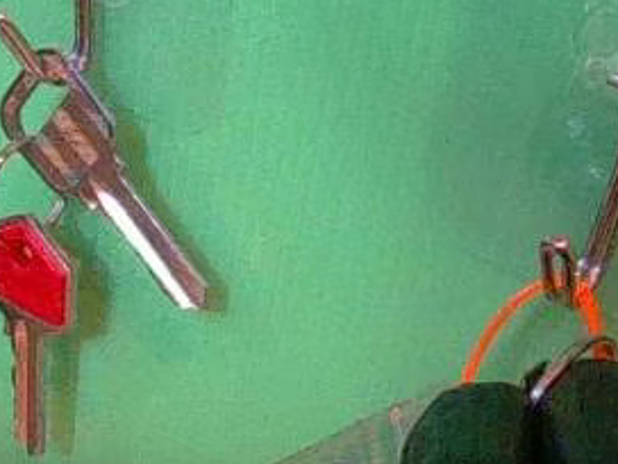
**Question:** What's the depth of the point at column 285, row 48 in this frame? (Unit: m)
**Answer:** 0.131 metres from the camera.

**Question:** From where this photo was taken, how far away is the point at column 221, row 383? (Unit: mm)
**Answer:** The point at column 221, row 383 sits about 156 millimetres away.

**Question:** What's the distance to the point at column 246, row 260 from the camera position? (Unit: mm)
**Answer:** 145 millimetres or so.

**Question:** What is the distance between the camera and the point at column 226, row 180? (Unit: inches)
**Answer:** It's about 5.7 inches away.

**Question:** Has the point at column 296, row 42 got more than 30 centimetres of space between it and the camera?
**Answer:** no

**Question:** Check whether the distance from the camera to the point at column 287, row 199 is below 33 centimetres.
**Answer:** yes

